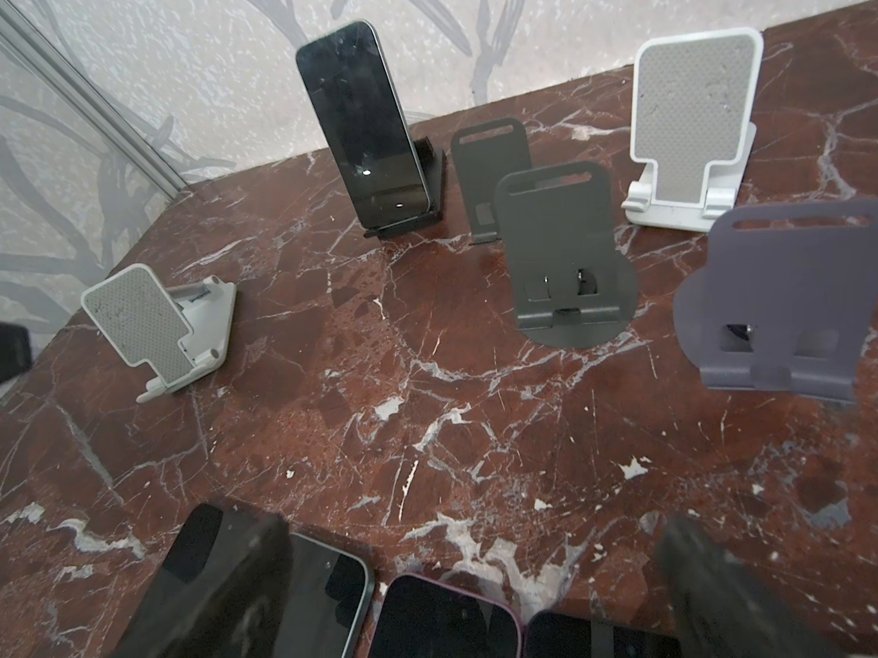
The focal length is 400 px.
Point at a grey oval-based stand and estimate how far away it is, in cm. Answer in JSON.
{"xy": [772, 312], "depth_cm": 17.6}
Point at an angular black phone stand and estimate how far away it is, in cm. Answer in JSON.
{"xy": [574, 280], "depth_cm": 22.6}
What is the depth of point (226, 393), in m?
0.34
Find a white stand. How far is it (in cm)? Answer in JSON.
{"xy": [165, 329], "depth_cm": 34.0}
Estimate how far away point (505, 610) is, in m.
0.18
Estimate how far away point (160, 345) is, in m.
0.34
